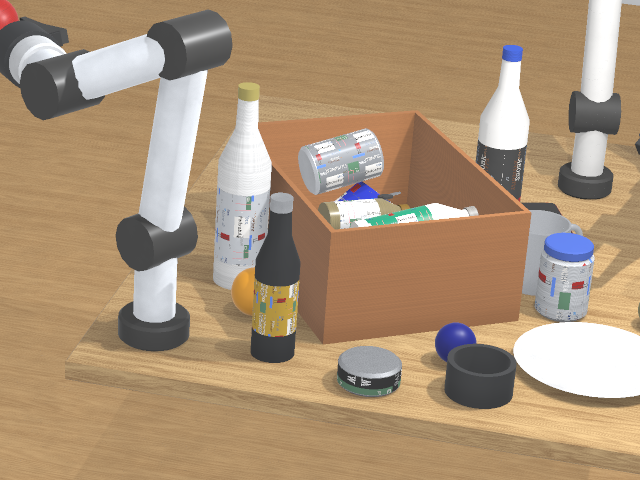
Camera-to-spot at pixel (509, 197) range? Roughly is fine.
Approx. 2.7 metres.
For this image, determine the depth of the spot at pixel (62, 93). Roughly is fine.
Approx. 2.4 metres.
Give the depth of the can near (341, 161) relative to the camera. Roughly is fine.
Approx. 2.8 metres.
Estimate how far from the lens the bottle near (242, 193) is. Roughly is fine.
Approx. 2.7 metres.
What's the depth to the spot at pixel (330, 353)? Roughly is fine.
Approx. 2.6 metres.
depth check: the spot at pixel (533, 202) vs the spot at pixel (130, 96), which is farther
The spot at pixel (130, 96).
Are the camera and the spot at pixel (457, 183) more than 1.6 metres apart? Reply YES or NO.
YES.
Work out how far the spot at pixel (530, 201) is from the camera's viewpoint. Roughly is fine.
Approx. 3.1 metres.
